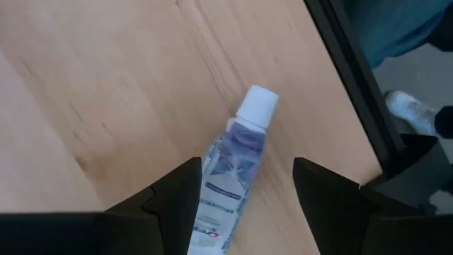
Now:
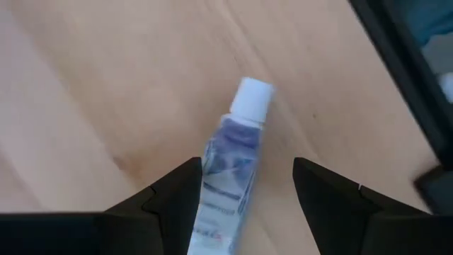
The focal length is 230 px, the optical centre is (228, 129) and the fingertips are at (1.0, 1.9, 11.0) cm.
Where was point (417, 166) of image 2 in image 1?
[365, 175]
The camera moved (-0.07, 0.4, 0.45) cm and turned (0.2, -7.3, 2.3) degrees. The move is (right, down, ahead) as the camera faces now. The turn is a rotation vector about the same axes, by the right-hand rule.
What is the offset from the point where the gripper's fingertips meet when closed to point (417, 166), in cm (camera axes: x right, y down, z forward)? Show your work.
In image 1: (365, 175)
Lens distortion: small
With the camera's turn undone = (365, 175) rotated by (-0.2, 7.3, -2.3) degrees = (410, 173)
Disparity in x = 410 - 417 = -7 px, too small to triangulate
Depth: about 12.6 cm
Right of the camera: about 10.5 cm
Down from the camera: about 2.1 cm
Offset = (right, down, depth) - fingertips = (10.5, 2.1, 12.6) - (1.0, 1.9, 11.0) = (9.5, 0.2, 1.6) cm
Is that point where the fingertips would close? no
